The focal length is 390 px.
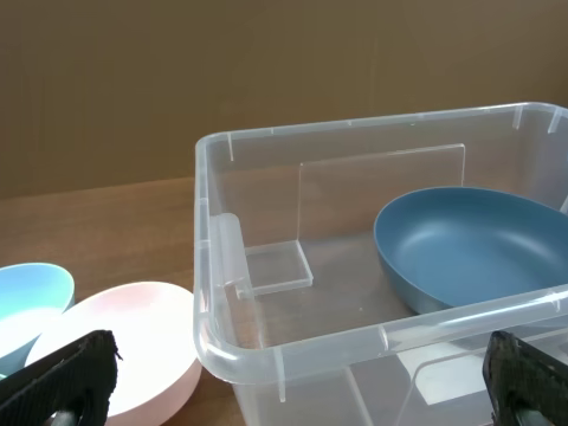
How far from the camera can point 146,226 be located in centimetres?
49.4

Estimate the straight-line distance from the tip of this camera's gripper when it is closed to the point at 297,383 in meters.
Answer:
0.081

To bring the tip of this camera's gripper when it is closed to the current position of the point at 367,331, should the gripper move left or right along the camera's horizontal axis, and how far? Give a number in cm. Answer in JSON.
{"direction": "right", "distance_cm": 2.9}

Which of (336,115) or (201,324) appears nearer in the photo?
(201,324)

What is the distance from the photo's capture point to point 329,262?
40.8 centimetres

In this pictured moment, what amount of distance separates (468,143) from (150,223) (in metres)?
0.395

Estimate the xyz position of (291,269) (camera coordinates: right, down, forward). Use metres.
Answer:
(0.008, 0.058, 0.400)

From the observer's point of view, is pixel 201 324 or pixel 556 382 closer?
pixel 556 382

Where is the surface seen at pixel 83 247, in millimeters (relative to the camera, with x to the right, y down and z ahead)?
(-236, 41, 463)

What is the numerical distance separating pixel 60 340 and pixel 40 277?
0.099 metres

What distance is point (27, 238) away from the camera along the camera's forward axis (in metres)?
0.489

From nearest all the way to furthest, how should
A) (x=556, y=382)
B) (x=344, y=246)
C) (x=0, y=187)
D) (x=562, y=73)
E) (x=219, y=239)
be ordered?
(x=556, y=382)
(x=219, y=239)
(x=344, y=246)
(x=0, y=187)
(x=562, y=73)

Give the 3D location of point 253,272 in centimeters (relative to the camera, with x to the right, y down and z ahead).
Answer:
(-3.1, 6.2, 40.0)

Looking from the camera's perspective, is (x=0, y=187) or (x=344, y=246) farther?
(x=0, y=187)

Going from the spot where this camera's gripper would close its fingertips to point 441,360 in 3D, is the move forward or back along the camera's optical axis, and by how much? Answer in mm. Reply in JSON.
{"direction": "forward", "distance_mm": 80}

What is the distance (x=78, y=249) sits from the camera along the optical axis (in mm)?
461

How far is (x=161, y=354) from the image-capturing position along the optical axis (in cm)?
30.7

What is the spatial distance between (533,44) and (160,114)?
1.972 ft

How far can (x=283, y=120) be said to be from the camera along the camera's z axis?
59.7 centimetres

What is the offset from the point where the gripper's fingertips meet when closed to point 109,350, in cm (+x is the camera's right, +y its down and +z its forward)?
(-4.7, 0.0, 0.1)

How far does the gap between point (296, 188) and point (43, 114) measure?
381 millimetres

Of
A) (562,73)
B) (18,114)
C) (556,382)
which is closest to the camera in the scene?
(556,382)

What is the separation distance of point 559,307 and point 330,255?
0.265 metres

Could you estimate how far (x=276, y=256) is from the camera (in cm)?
42.1

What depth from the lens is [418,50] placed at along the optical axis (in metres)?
0.576

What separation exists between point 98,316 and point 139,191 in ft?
1.004

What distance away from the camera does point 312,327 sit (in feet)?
1.088
